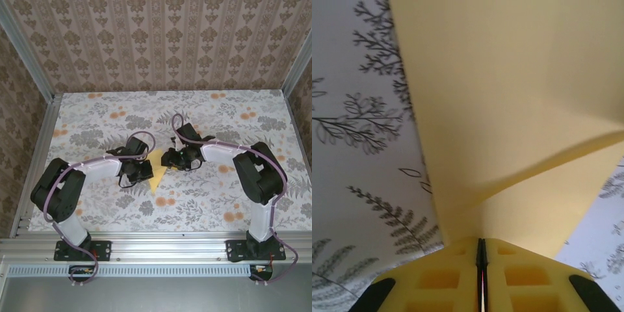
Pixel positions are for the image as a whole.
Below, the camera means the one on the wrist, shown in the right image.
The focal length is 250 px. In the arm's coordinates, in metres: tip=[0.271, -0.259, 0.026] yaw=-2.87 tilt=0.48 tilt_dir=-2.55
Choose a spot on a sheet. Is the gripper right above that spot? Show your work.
Sheet: at (527, 110)
Where the gripper would land: (471, 235)
Error right in the image ~ 0.025 m
Error up in the image ~ 0.048 m
Image right, in the arm's axes = (cos(yaw), sin(yaw)) = (cos(-2.87), sin(-2.87)) = (-0.963, -0.268)
Image up, in the arm's axes = (-sin(yaw), cos(yaw)) = (0.268, -0.963)
Move = error right * image right + error up * image up = 0.025 * (-0.963, -0.268) + 0.048 * (0.268, -0.963) = (-0.011, -0.053) m
New position = tip + move = (0.271, -0.259) + (-0.011, -0.053) = (0.260, -0.312) m
Length of the move = sqrt((-0.011)**2 + (-0.053)**2) = 0.054 m
Lined up (within 0.02 m)? 0.054 >= 0.02, so no
